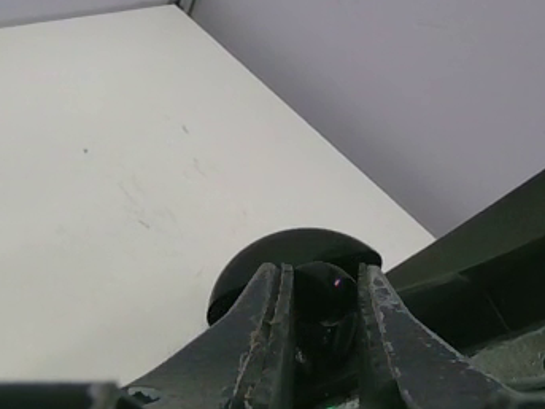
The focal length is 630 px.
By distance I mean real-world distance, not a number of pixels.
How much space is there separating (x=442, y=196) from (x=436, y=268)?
575 mm

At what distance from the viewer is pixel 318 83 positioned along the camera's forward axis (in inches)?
31.73

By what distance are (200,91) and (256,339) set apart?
0.67 meters

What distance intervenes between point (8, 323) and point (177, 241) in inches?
6.31

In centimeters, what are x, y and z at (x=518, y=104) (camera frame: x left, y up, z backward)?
(-26.7, 10.9, -65.4)

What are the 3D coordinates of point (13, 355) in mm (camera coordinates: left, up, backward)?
(177, -104, -443)

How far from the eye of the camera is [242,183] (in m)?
0.66

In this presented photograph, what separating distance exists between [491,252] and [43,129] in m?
0.50

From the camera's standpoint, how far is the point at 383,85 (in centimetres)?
74.7

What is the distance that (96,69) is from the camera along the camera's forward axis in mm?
695

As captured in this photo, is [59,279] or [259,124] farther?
[259,124]

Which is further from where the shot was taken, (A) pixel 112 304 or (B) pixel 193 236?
(B) pixel 193 236

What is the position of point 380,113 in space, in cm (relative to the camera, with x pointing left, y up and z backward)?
(-13.4, 11.2, -76.2)

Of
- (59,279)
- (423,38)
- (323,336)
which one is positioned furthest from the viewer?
(423,38)

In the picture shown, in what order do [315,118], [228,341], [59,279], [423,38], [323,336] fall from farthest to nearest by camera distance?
[315,118] > [423,38] > [59,279] > [323,336] > [228,341]

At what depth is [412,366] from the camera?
8.5 centimetres

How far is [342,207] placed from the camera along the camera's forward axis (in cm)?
69.4

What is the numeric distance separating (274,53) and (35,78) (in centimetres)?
31.4

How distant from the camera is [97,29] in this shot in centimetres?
74.3

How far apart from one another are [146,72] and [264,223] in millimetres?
238

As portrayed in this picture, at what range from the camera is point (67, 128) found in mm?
615

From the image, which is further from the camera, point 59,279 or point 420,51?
point 420,51

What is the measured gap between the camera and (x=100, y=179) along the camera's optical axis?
1.926 feet
